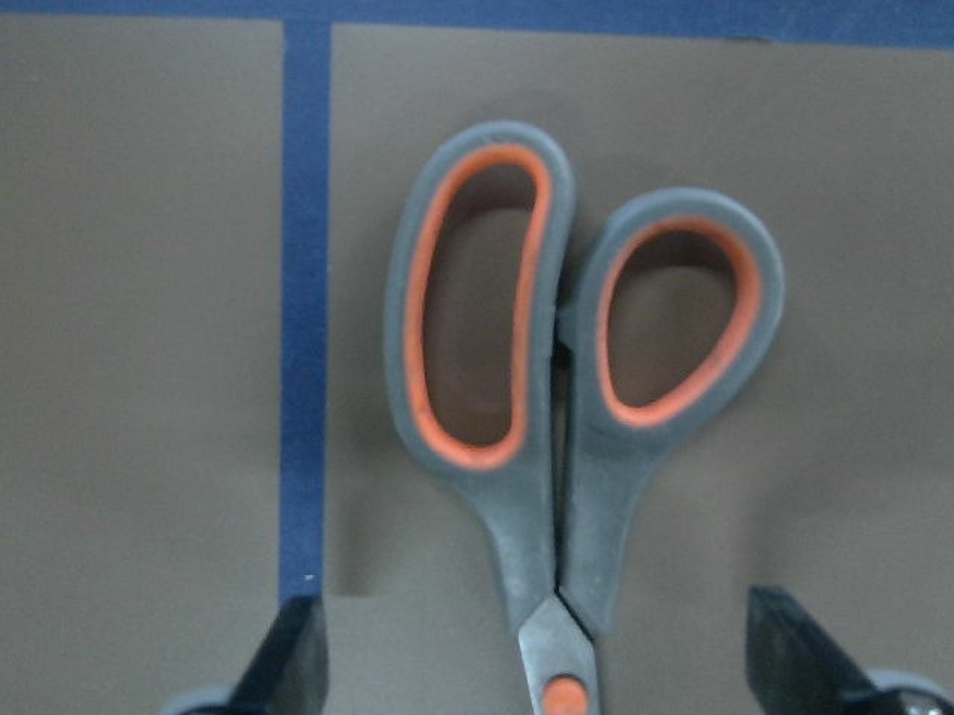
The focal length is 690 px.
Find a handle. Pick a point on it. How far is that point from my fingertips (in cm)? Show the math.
Where the fingertips would meet: pixel (531, 608), depth ~ 16.0 cm
Handle: pixel (504, 477), depth ~ 14.3 cm
Forward = object depth - fingertip depth = 14.3 - 16.0 = -1.7 cm
Right of the fingertips ~ -0.7 cm
Down from the fingertips ~ -3.3 cm
Total distance = sqrt(forward**2 + right**2 + down**2) = sqrt((-1.7)**2 + (-0.7)**2 + (-3.3)**2) = 3.8 cm
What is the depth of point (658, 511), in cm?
15.3
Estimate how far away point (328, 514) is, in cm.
15.5
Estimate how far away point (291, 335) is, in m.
0.150
